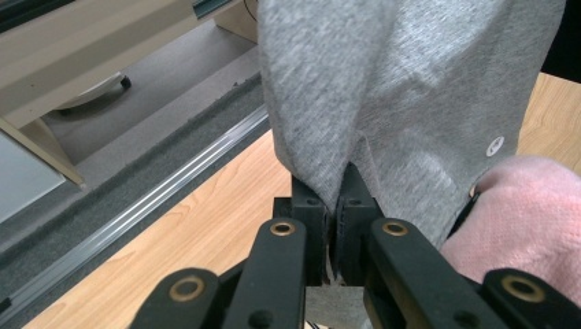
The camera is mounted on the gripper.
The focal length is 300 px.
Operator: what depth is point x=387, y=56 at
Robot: About 117 millimetres.
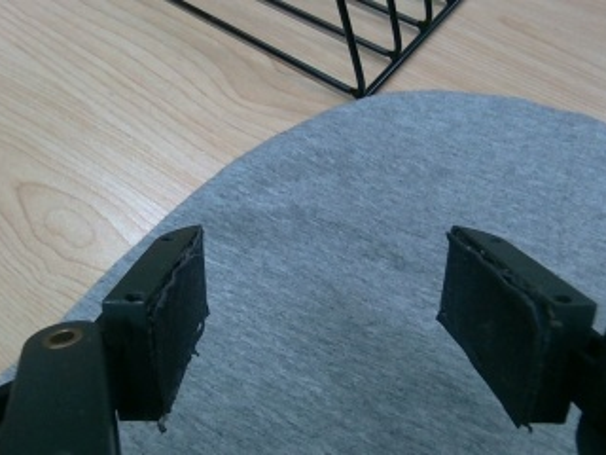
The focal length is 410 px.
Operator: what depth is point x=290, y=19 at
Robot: About 222 millimetres.
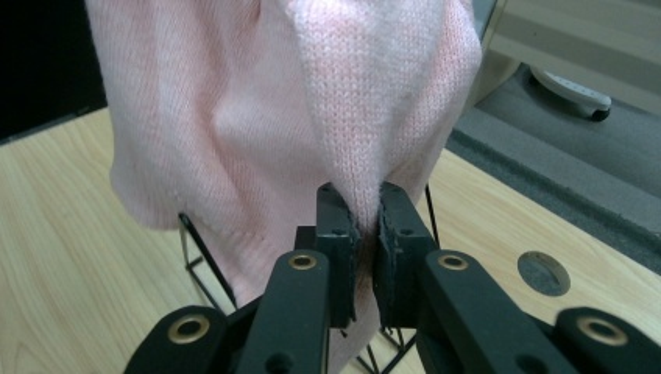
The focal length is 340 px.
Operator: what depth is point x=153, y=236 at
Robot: About 346 millimetres.
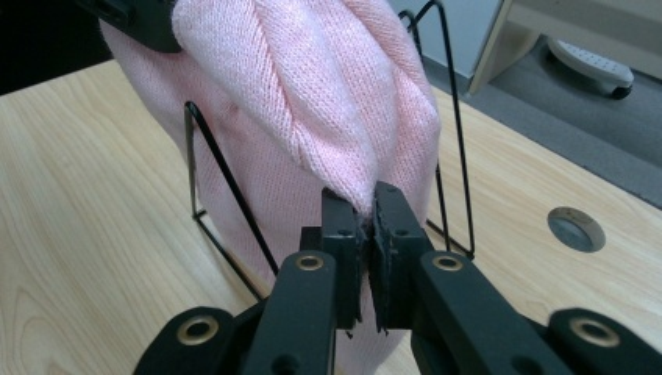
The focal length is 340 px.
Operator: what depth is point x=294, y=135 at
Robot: About 93 millimetres.
